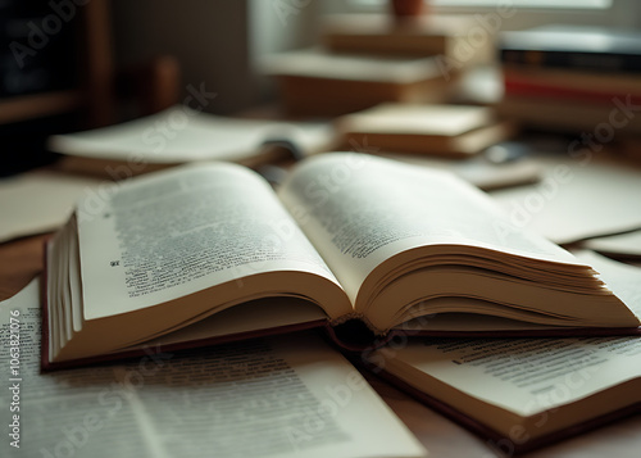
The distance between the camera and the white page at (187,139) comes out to 0.882 meters.
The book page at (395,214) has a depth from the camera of 0.600 meters.
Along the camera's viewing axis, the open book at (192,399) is 0.528 meters out.
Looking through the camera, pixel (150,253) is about 0.593 meters away.
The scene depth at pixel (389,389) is 0.553 meters.
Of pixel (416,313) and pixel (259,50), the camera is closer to pixel (416,313).
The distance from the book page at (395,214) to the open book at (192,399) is 0.153 meters.
